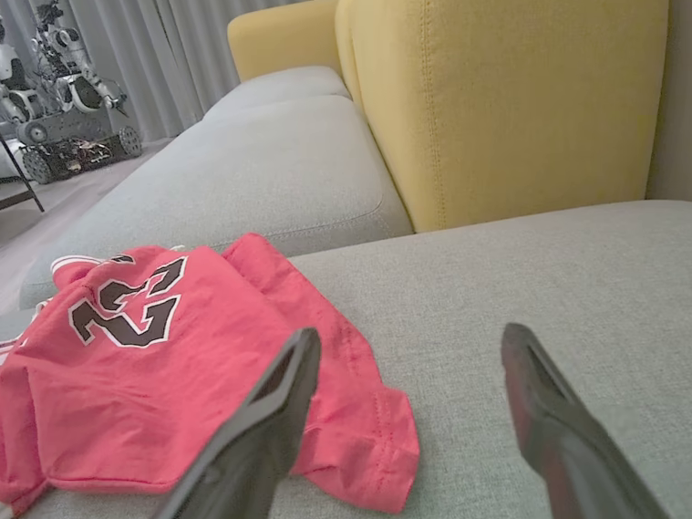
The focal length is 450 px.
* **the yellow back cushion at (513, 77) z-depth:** 489 mm.
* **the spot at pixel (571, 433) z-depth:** 70 mm.
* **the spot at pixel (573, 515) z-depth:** 62 mm.
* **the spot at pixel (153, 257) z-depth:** 386 mm.
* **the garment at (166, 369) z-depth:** 280 mm.
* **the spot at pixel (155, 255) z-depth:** 389 mm.
